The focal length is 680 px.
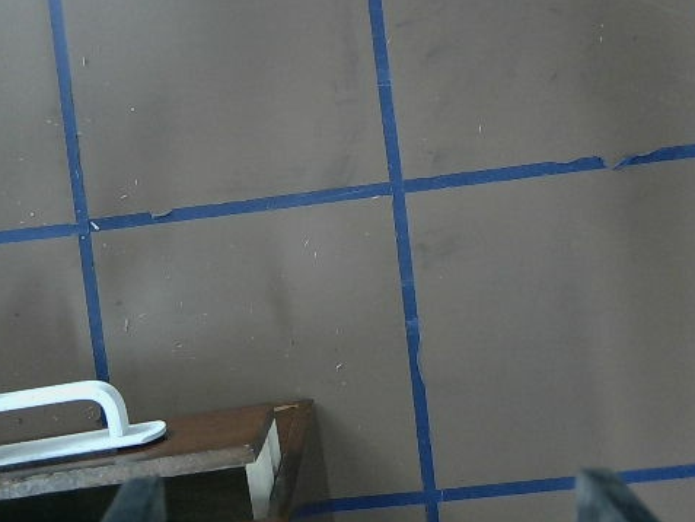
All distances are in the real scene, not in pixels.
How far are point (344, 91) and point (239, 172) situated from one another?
0.10m

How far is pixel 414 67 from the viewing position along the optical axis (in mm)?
504

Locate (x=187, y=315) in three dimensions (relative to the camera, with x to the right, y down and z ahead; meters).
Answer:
(-0.124, 0.042, 0.520)

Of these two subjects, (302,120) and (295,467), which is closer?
(295,467)

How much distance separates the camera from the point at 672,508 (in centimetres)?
52.8

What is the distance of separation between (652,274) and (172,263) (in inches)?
14.22

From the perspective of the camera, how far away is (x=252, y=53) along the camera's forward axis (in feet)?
1.65

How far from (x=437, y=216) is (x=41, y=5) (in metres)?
0.34

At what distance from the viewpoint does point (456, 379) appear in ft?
1.71

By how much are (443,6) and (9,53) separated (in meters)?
0.33

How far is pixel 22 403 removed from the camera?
1.341 feet

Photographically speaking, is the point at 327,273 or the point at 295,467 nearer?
the point at 295,467

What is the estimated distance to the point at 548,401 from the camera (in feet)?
1.71

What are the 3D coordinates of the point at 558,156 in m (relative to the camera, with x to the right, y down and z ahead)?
(0.156, -0.077, 0.509)

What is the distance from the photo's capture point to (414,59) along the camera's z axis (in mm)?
504

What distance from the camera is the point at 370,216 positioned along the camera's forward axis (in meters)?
0.51

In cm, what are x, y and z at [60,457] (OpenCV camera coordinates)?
(-16.7, 11.4, 38.7)

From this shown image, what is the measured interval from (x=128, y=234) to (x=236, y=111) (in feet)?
0.41

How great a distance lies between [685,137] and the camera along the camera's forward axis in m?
0.51

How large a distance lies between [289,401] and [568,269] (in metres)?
0.23

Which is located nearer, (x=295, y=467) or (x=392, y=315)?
(x=295, y=467)
